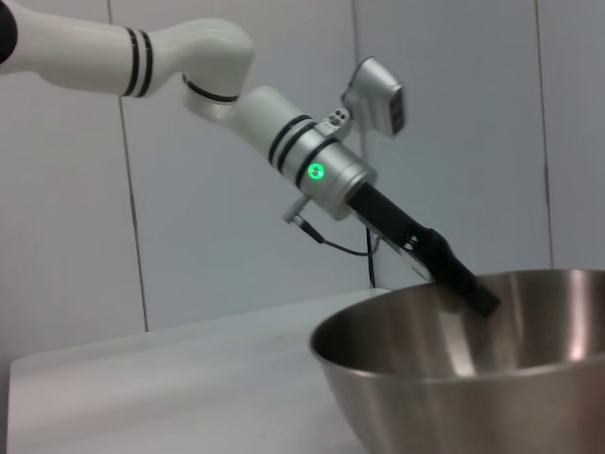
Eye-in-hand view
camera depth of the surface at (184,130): 887 millimeters
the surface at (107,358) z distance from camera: 749 millimeters
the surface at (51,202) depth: 810 millimeters
